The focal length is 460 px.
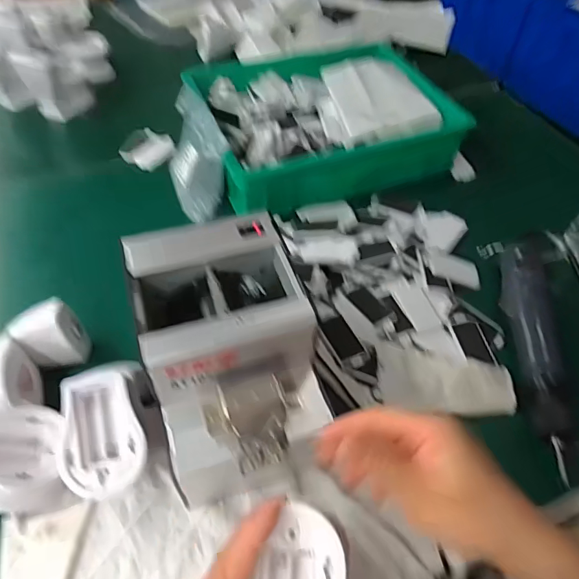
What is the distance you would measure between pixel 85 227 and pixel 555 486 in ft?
2.08

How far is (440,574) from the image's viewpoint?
1.197ft

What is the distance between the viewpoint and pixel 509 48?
1807 millimetres

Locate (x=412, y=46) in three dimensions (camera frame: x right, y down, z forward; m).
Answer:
(0.220, -0.436, 0.833)

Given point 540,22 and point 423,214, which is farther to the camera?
point 540,22

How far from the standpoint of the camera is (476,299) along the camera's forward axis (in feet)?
1.80

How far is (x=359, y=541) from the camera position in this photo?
36.9cm

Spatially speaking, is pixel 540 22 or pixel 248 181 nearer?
pixel 248 181

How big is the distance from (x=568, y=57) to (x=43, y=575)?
2005 mm

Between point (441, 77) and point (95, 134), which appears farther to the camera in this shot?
point (441, 77)

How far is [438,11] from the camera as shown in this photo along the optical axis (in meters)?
0.91

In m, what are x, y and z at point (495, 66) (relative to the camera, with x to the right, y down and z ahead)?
(0.845, -0.917, 1.907)

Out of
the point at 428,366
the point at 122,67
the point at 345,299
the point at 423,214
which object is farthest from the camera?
the point at 122,67

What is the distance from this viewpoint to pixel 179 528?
37.2cm

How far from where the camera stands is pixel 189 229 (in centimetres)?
37.8

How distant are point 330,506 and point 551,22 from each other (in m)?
1.88

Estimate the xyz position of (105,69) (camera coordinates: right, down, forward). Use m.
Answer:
(-0.305, -0.365, 0.771)

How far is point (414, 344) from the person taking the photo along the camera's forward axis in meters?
0.48

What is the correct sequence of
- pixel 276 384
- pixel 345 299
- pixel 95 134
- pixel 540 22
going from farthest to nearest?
pixel 540 22 > pixel 95 134 > pixel 345 299 > pixel 276 384

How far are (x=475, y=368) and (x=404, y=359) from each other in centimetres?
6.9

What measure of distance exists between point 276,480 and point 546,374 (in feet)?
0.89

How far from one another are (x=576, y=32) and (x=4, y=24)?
1.68m

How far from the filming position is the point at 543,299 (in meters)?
0.49
